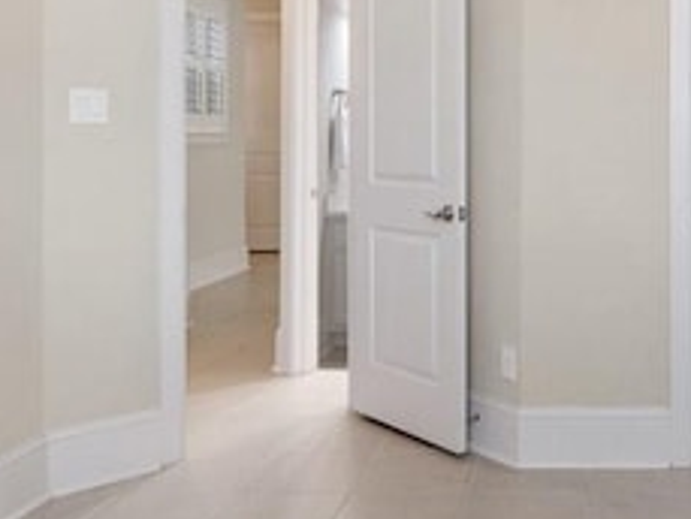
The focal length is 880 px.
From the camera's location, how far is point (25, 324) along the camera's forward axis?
319 cm

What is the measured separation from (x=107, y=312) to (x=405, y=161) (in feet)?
3.83

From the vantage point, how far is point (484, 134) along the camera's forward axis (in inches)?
128

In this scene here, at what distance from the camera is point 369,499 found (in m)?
3.06

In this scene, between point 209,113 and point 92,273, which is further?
point 209,113

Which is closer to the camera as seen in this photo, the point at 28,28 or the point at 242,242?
the point at 28,28

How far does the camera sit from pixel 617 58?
295 centimetres

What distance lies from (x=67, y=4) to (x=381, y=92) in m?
1.14

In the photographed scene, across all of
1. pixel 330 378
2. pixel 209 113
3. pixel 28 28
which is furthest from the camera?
pixel 209 113

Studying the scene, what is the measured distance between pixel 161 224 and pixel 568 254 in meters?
1.47

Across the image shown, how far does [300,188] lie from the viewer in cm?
458

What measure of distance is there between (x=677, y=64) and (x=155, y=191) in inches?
75.7

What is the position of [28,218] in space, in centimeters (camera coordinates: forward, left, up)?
(317, 98, 16)

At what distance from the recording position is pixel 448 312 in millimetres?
3319

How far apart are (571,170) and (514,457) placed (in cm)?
105

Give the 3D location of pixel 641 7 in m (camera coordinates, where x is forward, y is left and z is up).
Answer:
(2.90, -1.04, 0.89)

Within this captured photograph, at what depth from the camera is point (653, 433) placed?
10.1 feet

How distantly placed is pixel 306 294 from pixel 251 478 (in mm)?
1493

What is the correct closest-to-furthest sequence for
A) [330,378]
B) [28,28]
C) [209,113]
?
[28,28] → [330,378] → [209,113]

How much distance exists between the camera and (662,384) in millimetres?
3056

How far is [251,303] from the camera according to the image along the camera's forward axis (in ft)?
22.4

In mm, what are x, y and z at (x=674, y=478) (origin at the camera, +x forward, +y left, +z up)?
(2990, -1141, -758)
